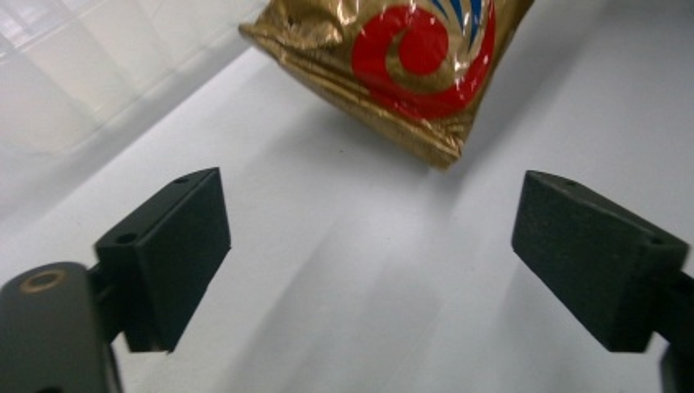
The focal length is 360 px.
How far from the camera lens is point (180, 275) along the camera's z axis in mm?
75

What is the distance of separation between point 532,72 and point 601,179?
0.218 feet

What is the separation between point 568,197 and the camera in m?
0.079

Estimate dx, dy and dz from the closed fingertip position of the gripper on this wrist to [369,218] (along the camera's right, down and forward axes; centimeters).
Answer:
(-0.1, 0.3, 3.2)

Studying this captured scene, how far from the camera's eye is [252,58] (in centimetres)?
20.3

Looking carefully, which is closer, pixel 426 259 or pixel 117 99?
pixel 426 259

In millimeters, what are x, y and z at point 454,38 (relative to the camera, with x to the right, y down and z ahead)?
(37, -54, 121)

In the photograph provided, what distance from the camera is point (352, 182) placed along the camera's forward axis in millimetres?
154

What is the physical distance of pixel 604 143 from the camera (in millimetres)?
155

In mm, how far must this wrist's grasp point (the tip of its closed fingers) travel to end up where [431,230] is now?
36

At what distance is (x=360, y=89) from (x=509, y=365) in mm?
107

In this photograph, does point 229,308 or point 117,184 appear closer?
point 229,308

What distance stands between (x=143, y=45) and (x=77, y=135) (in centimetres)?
5.6

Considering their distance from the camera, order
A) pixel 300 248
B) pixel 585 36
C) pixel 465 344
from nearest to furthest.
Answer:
pixel 465 344 < pixel 300 248 < pixel 585 36

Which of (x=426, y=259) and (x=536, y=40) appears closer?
(x=426, y=259)

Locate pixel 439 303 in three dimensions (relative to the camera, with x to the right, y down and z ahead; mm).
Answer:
(33, 38, 125)

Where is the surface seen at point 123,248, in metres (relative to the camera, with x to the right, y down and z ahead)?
(-0.039, 0.009, 0.063)

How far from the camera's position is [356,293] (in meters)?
0.129

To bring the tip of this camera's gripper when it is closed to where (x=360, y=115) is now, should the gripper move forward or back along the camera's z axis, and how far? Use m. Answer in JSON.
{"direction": "forward", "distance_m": 0.024}

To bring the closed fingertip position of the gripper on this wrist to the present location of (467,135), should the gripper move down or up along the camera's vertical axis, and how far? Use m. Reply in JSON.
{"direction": "up", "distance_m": 0.029}

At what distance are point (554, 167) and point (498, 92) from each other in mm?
48

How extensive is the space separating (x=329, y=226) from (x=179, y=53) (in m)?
0.138

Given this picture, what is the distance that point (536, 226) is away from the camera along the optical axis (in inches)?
3.50

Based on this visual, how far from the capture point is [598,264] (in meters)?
0.071

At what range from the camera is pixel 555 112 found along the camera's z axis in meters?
0.166

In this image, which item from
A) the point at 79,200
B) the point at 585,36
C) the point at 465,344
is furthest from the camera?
the point at 585,36
